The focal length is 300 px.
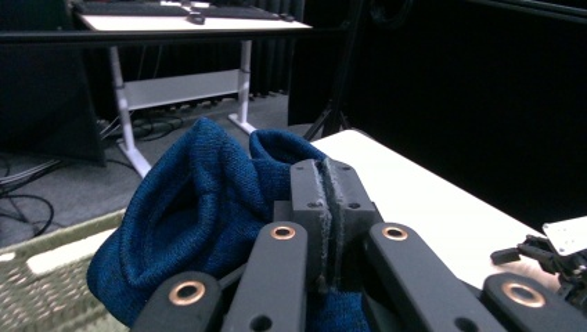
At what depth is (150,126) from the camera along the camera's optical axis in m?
1.900

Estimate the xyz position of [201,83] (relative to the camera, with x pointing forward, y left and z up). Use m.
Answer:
(1.857, 0.562, 0.508)

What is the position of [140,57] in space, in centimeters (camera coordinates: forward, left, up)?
(166.1, 84.5, 60.3)

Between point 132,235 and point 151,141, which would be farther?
point 151,141

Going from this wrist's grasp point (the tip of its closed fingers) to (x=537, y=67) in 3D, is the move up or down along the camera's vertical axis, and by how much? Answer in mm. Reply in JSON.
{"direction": "up", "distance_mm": 384}

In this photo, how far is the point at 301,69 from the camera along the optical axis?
1.671 m

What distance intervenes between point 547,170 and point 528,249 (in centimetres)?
101.6

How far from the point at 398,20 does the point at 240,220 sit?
1650 mm

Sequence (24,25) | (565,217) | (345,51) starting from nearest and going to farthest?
(24,25) < (565,217) < (345,51)

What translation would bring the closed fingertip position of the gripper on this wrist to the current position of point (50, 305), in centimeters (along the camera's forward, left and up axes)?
(20.9, 27.2, -14.4)

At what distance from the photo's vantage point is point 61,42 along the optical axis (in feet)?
2.921

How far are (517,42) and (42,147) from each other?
2.062 m

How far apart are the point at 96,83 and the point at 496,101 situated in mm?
1985

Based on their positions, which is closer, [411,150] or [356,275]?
[356,275]

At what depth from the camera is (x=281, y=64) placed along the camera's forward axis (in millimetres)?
2426

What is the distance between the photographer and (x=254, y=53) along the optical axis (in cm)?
222.4

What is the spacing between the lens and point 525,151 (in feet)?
4.104

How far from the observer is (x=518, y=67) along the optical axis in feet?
3.884

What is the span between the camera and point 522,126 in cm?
123.2

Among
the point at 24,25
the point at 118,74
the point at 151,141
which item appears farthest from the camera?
the point at 151,141

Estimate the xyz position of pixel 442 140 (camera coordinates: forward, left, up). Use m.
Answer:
(1.509, -0.760, 0.126)

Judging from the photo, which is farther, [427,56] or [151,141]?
[151,141]

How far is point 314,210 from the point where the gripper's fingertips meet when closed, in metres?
0.031

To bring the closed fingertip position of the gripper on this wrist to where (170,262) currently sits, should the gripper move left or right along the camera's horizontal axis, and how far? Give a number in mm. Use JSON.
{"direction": "left", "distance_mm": 49}

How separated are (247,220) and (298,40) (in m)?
1.628

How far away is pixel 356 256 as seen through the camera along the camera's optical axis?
8.6 cm

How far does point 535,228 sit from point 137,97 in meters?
2.056
